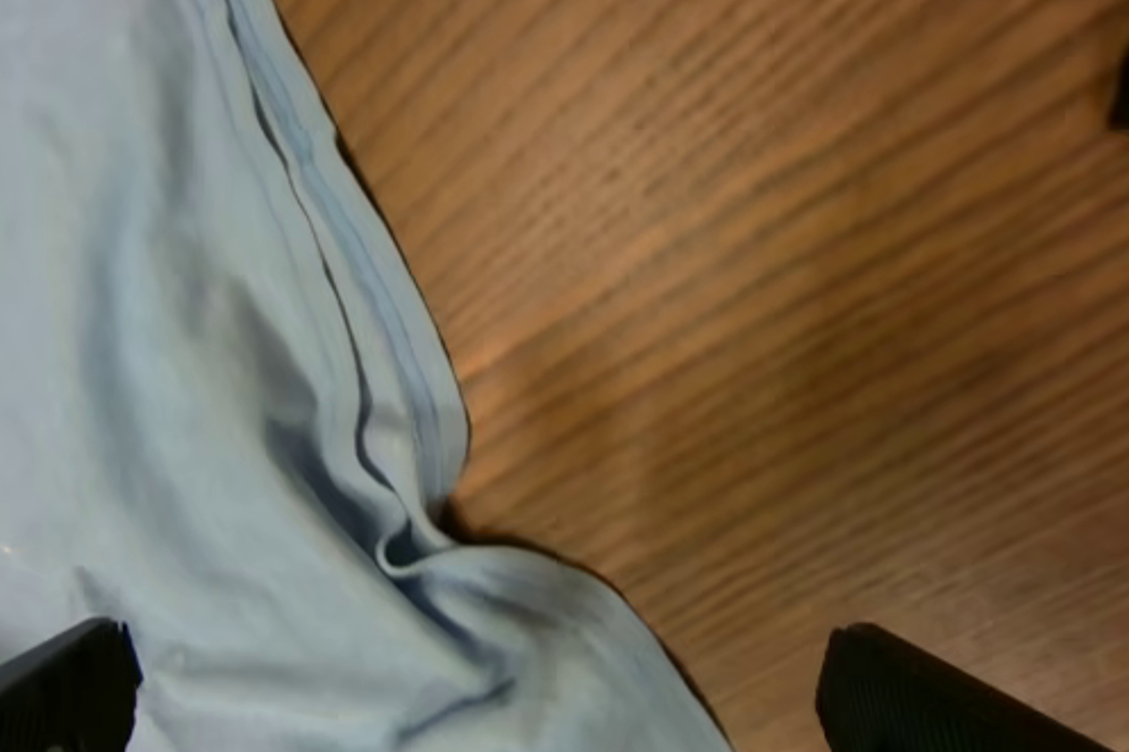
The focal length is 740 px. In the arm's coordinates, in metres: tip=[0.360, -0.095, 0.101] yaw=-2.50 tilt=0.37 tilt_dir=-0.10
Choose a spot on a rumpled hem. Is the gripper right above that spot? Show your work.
Rumpled hem: pixel (394, 507)
Going straight down, the gripper lands at: (591, 450)
Offset right in the image ≈ -0.056 m
Offset up in the image ≈ -0.022 m
Image right, in the arm's axes = (cos(yaw), sin(yaw)) = (cos(-2.50), sin(-2.50)) = (-0.801, -0.598)
Image up, in the arm's axes = (-sin(yaw), cos(yaw)) = (0.598, -0.801)
Move = offset right * image right + offset up * image up = -0.056 * (-0.801, -0.598) + (-0.022) * (0.598, -0.801) = (0.032, 0.051) m
Goal = tip + move = (0.360, -0.095) + (0.032, 0.051) = (0.392, -0.044) m
Distance to move = sqrt(0.032^2 + 0.051^2) = 0.060 m
Lined up (within 0.02 m)? 0.060 >= 0.02, so no
